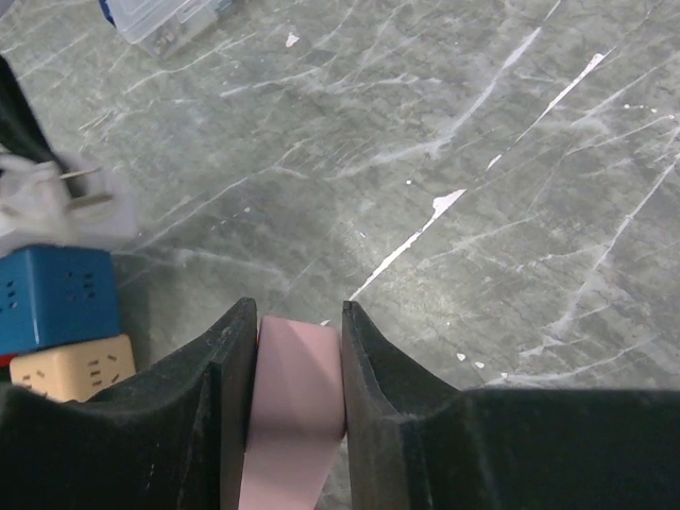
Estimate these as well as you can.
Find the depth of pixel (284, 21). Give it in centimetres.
35.5 centimetres
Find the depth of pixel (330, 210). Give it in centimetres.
30.7 centimetres
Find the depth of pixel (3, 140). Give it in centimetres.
17.8 centimetres
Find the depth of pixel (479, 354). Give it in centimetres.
26.0 centimetres
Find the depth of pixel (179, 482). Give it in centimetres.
6.1 centimetres
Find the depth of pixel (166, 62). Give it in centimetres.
38.6 centimetres
